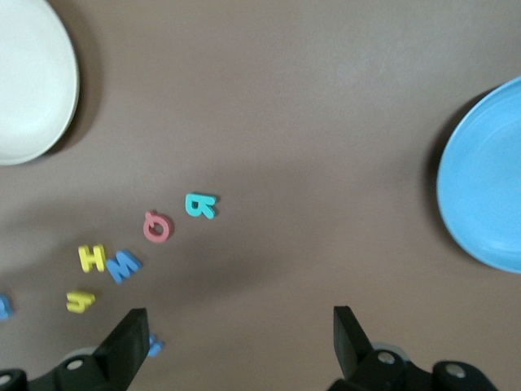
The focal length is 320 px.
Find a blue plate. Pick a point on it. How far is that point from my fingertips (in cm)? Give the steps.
Where the fingertips would meet: pixel (241, 311), depth ~ 16.4 cm
Blue plate: pixel (480, 166), depth ~ 31.7 cm
Forward = object depth - fingertip depth = 31.7 - 16.4 = 15.3 cm
Right of the fingertips ~ 23.3 cm
Down from the fingertips ~ -9.1 cm
Straight-line distance = sqrt(forward**2 + right**2 + down**2) = sqrt(15.3**2 + 23.3**2 + (-9.1)**2) = 29.3 cm
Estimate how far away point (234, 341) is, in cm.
40.1
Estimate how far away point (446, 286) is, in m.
0.354
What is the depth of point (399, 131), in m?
0.324
